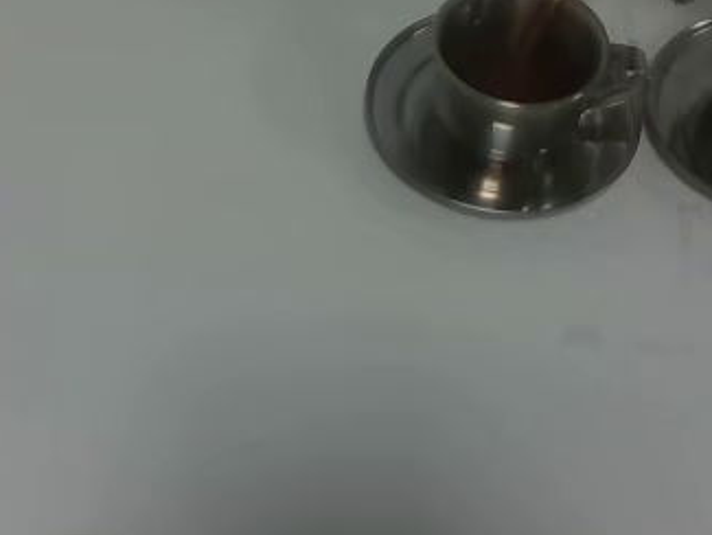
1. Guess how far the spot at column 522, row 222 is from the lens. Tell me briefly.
Roughly 43.0 centimeters from the viewpoint.
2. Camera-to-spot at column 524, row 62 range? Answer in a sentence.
It's 43.9 centimeters away.
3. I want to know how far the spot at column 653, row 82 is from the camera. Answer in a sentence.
It's roughly 46.2 centimeters from the lens.
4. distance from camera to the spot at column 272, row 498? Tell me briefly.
36.7 centimeters or so.
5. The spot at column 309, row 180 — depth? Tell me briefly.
Close to 43.3 centimeters.
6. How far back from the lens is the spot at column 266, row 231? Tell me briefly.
Maybe 42.0 centimeters.
